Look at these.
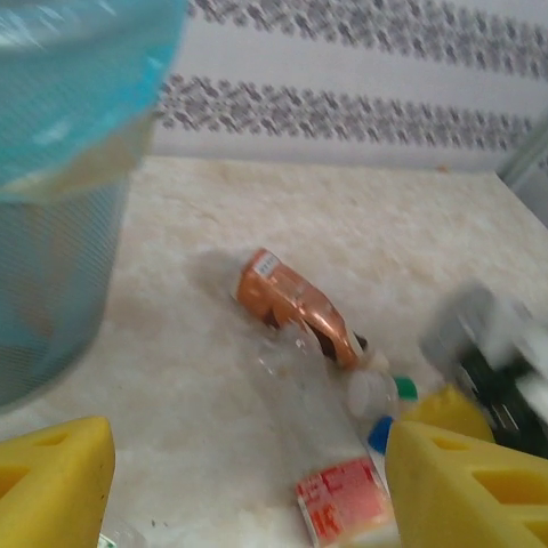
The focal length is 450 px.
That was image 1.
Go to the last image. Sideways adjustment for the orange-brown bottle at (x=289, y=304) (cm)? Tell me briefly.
I'd say 3.5 cm to the right.
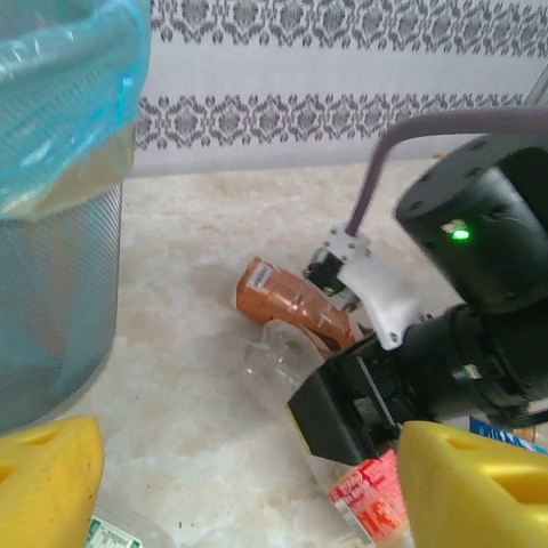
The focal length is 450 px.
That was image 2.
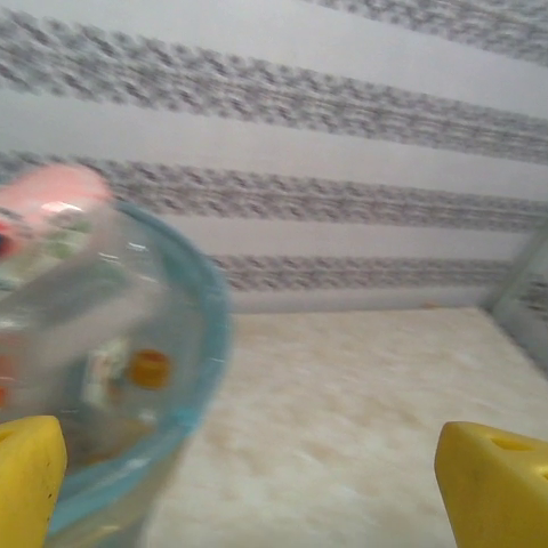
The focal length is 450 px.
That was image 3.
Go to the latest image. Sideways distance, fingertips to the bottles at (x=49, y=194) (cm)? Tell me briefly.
13.1 cm to the left, more or less.
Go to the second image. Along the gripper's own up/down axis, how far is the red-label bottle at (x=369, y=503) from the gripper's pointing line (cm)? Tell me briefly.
Nudge it 18.7 cm down.
